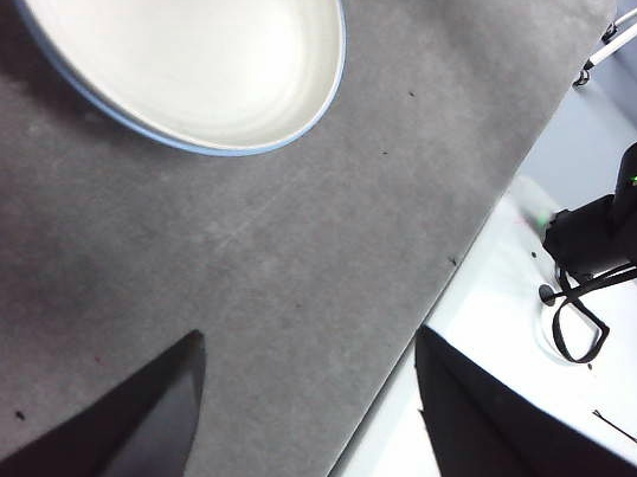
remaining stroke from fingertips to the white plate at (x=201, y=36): 27.2cm.
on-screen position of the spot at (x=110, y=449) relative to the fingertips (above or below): Below.
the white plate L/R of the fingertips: Left.
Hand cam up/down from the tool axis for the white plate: Up.
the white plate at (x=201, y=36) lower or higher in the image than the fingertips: Higher.
